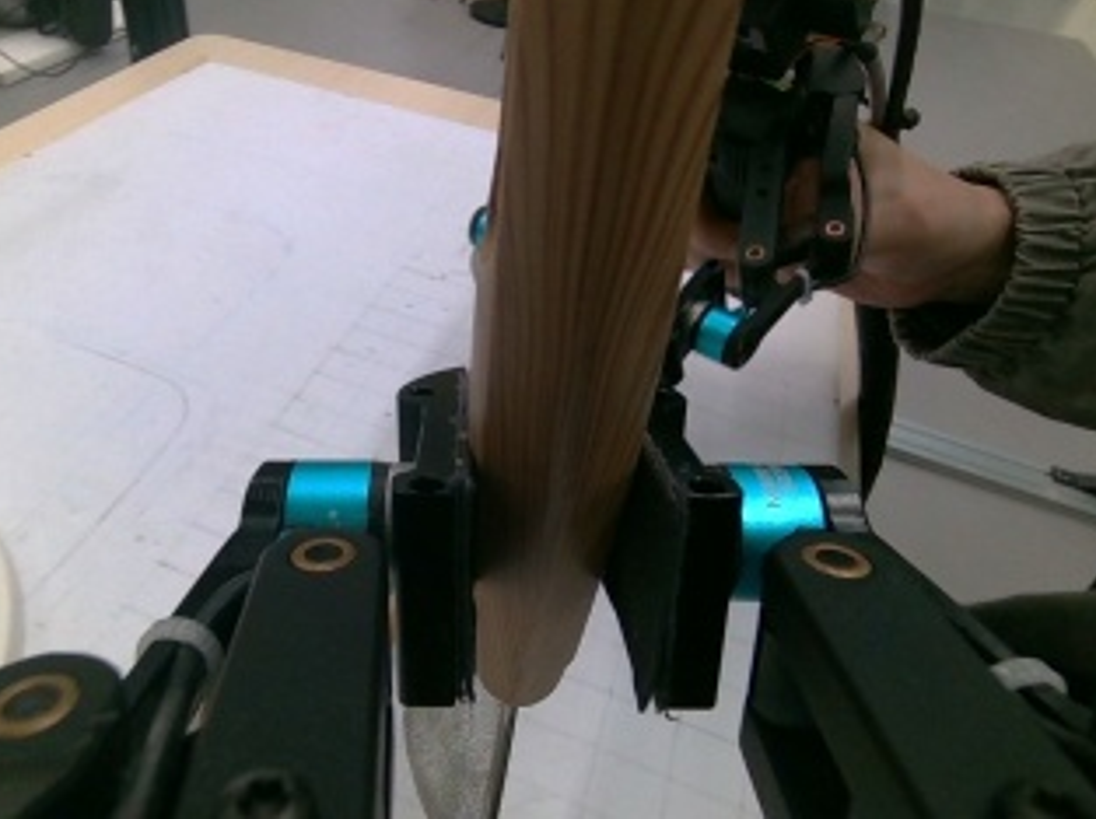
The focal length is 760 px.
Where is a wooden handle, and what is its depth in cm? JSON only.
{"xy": [618, 40], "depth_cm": 5.8}
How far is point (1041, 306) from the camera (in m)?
0.286
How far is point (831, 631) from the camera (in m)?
0.061
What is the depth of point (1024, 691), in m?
0.061
